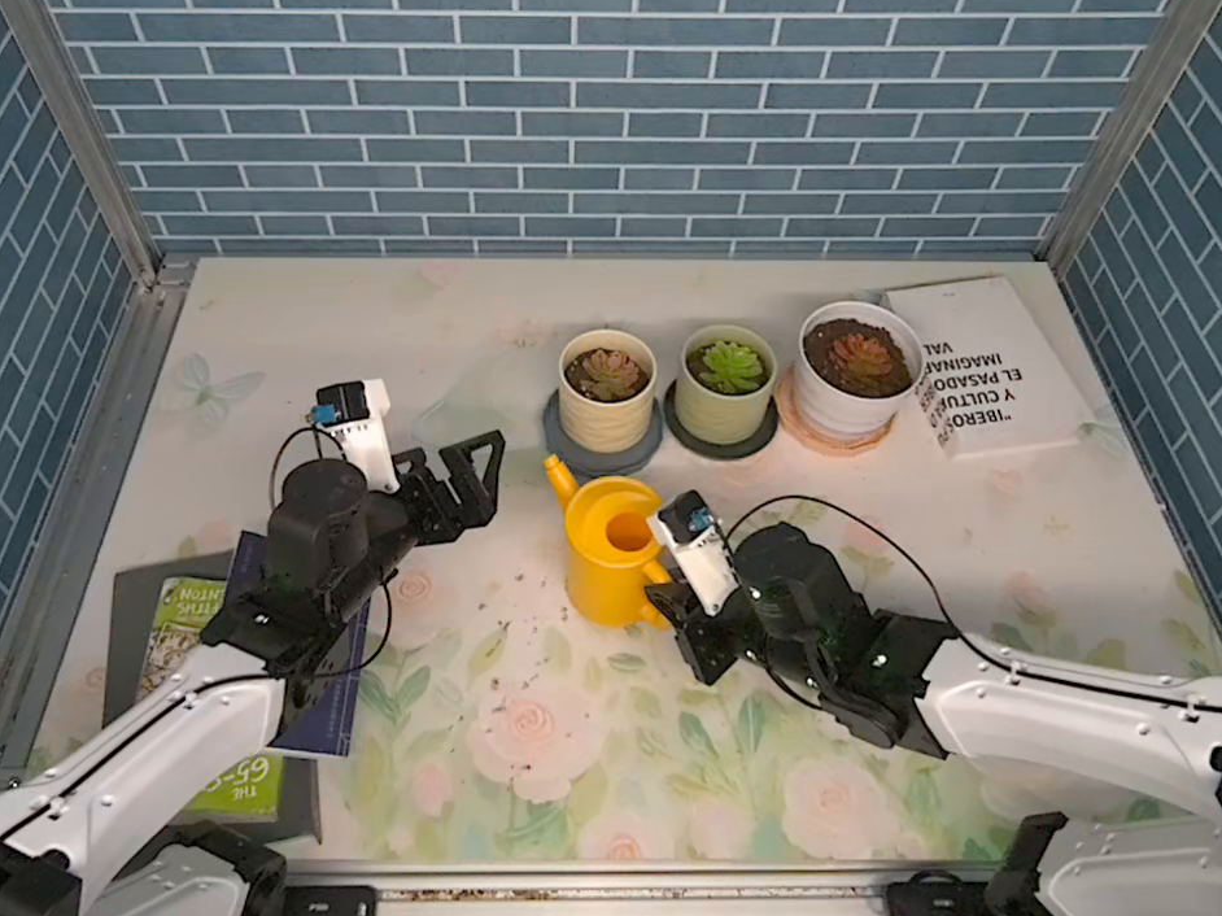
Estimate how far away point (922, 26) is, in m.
1.012
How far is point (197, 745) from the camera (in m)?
0.528
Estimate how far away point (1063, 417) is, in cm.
104.2
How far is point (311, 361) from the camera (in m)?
1.091
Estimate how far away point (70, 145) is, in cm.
109.7
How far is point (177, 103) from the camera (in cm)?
109.2
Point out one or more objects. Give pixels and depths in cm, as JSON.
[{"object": "cream pot with succulent", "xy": [605, 378], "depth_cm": 101.0}, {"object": "dark green saucer", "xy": [673, 426], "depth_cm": 105.3}, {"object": "white pot with red succulent", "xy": [859, 367], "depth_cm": 99.9}, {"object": "white book black text", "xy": [994, 382], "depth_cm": 106.2}, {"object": "green pot with succulent", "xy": [727, 373], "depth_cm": 101.9}, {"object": "pink saucer", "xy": [808, 437], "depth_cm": 104.8}]
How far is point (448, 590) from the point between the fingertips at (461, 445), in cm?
19.3
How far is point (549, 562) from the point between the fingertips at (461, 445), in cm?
19.6
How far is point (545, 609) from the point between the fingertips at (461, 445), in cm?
21.1
